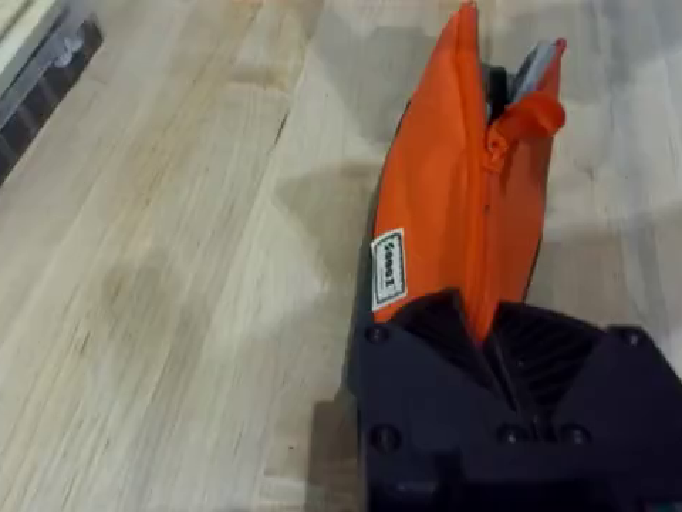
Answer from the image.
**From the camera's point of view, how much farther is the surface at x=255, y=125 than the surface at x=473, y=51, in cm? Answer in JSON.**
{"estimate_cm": 13}

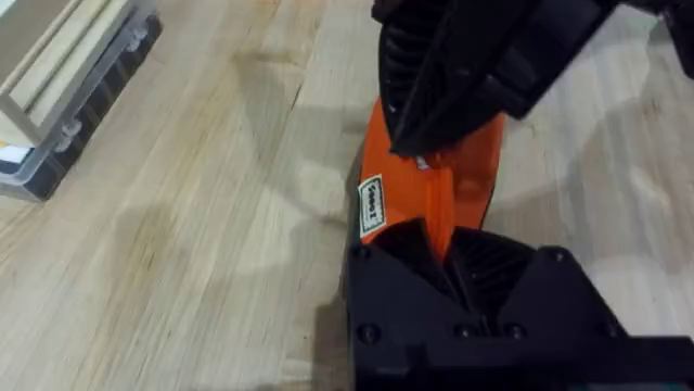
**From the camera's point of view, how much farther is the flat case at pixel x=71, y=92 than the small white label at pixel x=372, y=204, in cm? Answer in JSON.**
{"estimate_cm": 6}

